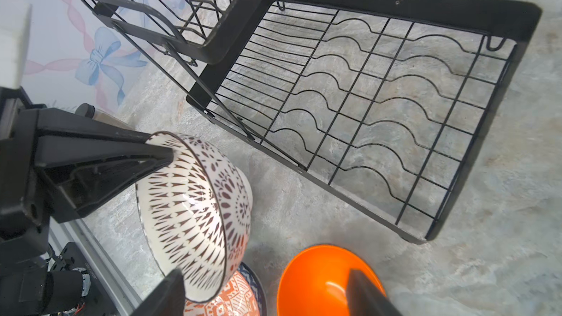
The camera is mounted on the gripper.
Query: Would tapping the dish rack at [495, 13] from the right move it closer to the middle of the image?
Result: Yes.
Query: If this photo were flipped left to right, which half would the part of the dish rack at [495, 13] appear in, left or right?
Result: Left.
